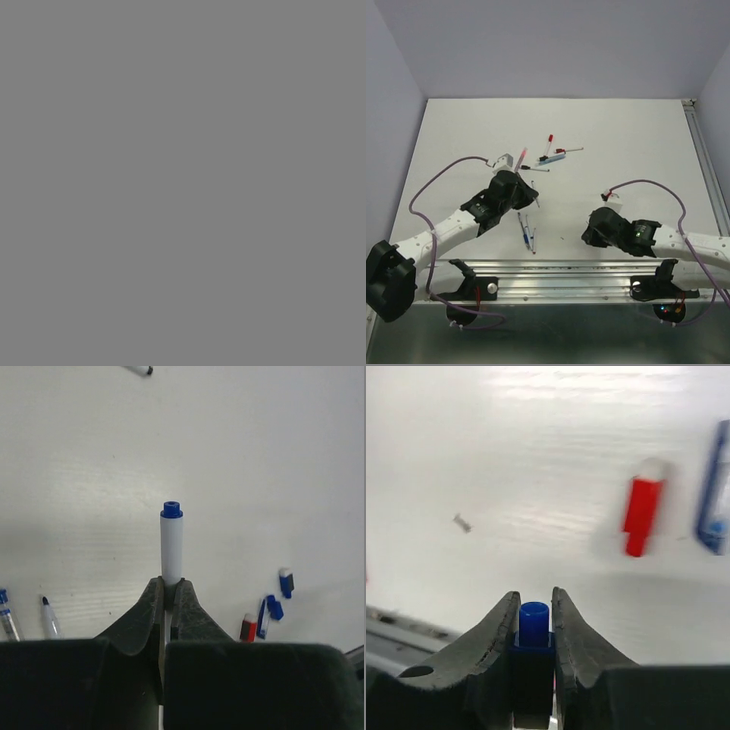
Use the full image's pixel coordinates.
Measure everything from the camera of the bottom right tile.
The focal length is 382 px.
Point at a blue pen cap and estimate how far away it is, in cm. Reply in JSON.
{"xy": [532, 623], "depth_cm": 11.4}
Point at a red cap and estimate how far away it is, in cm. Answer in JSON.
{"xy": [641, 514], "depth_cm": 15.3}
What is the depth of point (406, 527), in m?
0.23
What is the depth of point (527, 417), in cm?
17.4
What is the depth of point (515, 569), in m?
0.20
